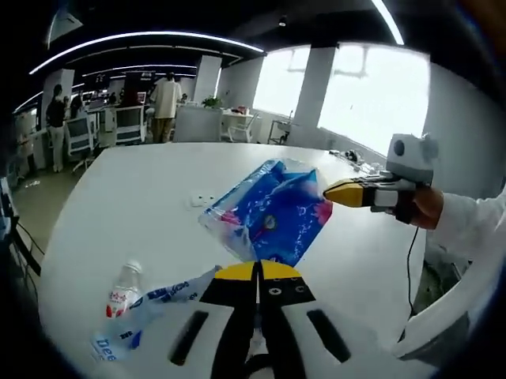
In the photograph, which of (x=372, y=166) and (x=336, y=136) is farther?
(x=336, y=136)

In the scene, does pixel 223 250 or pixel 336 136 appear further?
pixel 336 136

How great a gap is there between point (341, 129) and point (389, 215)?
217.8cm

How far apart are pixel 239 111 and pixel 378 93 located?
282.9 centimetres

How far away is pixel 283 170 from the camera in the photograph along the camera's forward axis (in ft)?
0.680

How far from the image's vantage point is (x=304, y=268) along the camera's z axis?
12.24 inches

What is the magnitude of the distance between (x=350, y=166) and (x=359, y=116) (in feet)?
4.752

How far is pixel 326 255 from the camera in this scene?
0.351m

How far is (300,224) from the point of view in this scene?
16.7cm

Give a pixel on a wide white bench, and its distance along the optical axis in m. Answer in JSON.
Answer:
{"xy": [143, 197], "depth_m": 0.390}

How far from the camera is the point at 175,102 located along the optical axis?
82.37 inches

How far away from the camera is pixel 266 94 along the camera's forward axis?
384.7 centimetres

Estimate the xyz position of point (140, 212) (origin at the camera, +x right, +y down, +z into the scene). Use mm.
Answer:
(-294, 62, 339)

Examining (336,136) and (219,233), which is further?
(336,136)

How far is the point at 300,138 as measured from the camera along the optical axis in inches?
118.39

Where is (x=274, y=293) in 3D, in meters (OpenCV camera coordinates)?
(0.008, 0.054, 0.072)

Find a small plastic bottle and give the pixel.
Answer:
(123, 292)

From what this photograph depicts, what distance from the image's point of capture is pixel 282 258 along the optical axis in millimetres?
144

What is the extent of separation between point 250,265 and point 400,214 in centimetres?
22.1
